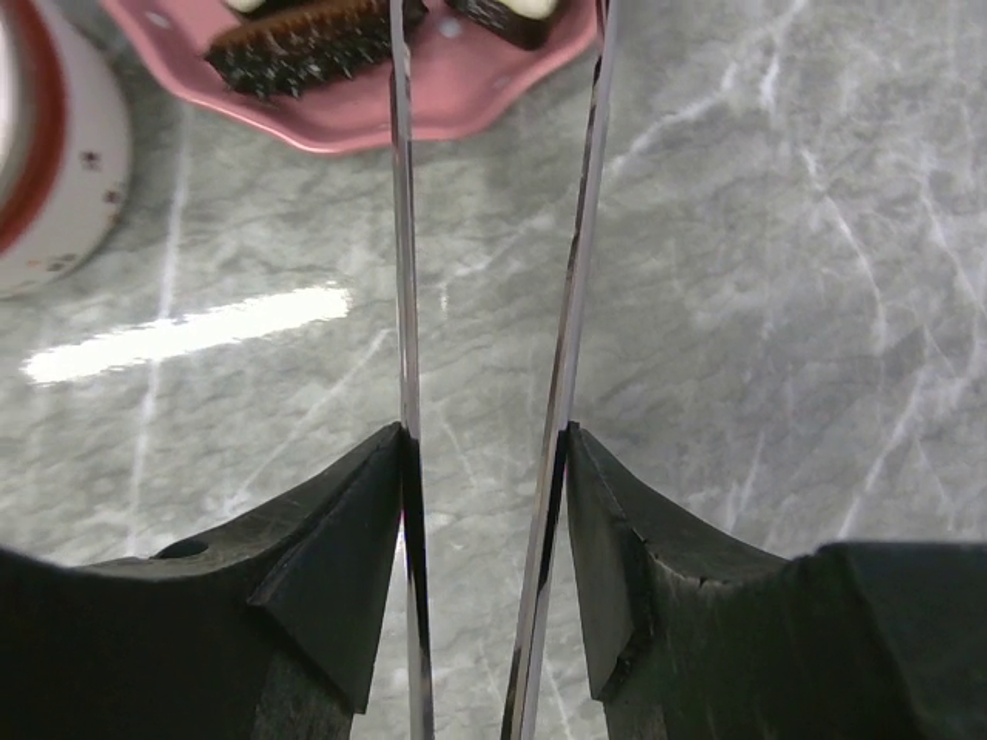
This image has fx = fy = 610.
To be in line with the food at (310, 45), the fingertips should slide 0.06 m left.
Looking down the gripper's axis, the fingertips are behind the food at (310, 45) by 0.12 m.
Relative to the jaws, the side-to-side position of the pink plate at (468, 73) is 0.01 m left.
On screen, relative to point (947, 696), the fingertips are higher.
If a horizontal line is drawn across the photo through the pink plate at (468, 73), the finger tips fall below it.
